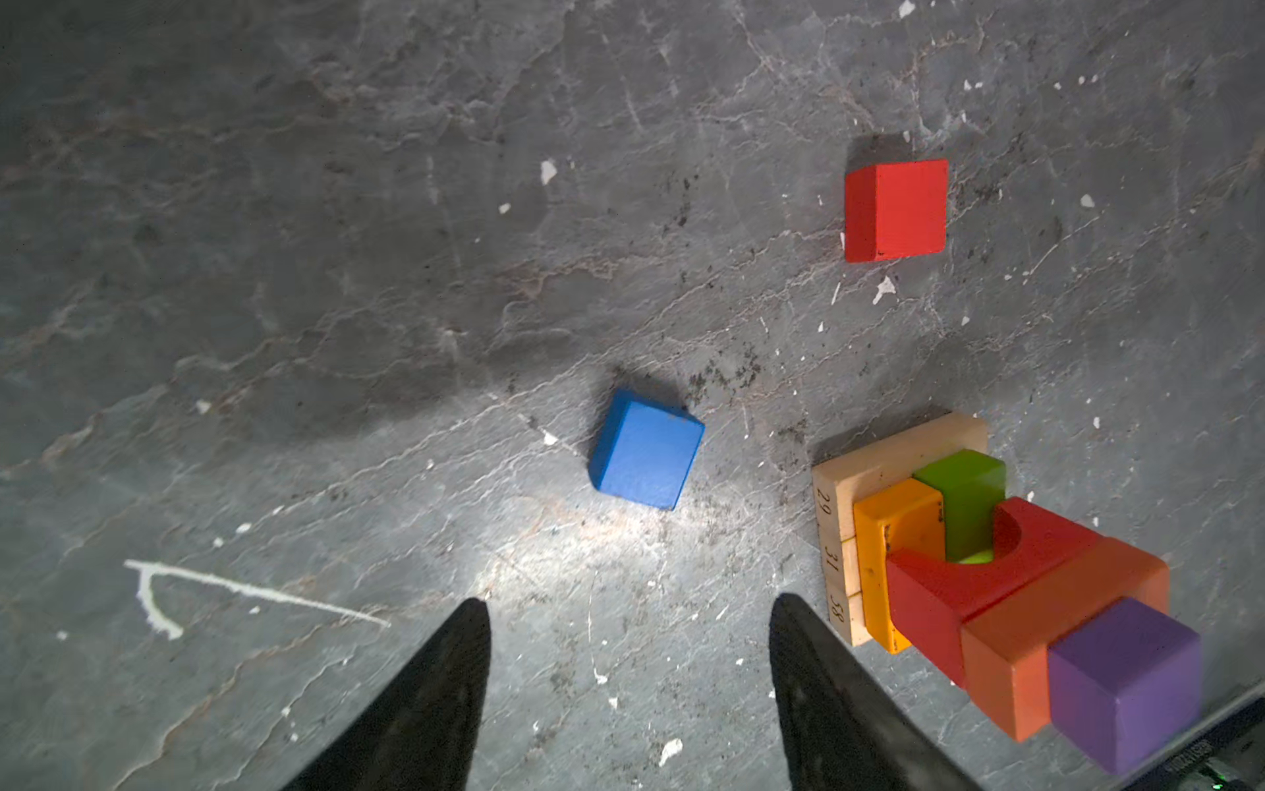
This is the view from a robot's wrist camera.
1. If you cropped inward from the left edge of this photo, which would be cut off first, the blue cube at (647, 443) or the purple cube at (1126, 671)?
The blue cube
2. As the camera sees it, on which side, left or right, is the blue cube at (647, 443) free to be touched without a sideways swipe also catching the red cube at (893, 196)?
Left
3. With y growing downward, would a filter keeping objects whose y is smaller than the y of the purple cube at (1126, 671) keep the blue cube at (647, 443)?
Yes
